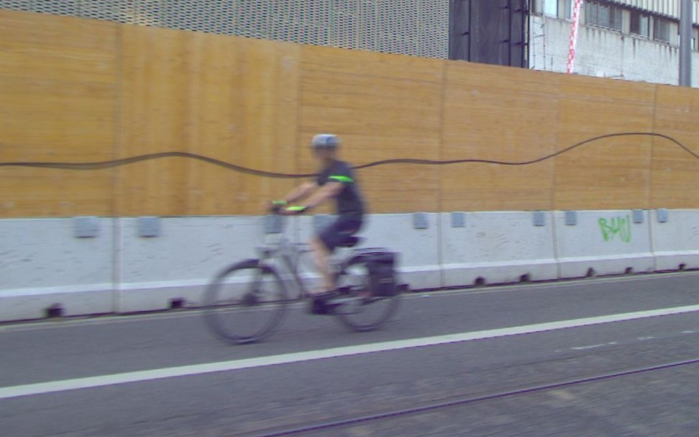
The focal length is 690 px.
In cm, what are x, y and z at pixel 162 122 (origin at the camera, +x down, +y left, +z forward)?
(-103, 203, 796)

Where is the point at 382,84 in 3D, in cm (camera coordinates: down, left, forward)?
(-167, -45, 889)

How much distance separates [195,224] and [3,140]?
203 cm

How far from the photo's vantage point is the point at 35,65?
24.4ft

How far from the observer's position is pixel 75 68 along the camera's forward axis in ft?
24.9

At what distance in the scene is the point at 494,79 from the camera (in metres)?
9.50

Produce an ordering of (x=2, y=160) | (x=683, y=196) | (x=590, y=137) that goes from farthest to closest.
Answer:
1. (x=683, y=196)
2. (x=590, y=137)
3. (x=2, y=160)

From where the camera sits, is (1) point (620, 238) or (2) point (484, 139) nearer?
(2) point (484, 139)

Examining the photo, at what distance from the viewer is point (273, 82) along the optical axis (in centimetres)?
834

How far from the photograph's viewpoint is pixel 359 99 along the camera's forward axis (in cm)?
885

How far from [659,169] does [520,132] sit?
9.77 ft

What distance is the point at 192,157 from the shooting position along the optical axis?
811 centimetres

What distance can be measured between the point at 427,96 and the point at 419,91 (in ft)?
0.50

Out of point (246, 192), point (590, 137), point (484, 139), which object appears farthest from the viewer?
point (590, 137)

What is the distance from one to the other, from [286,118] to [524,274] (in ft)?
13.5

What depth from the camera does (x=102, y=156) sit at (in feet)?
25.6

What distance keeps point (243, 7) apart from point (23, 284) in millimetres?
18216

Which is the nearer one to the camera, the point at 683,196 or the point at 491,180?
the point at 491,180

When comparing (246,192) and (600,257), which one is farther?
(600,257)

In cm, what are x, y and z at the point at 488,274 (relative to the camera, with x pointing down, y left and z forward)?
(76, -197, 961)

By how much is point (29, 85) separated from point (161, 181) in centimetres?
157

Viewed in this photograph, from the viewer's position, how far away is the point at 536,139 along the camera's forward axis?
993 centimetres

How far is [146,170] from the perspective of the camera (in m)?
7.95
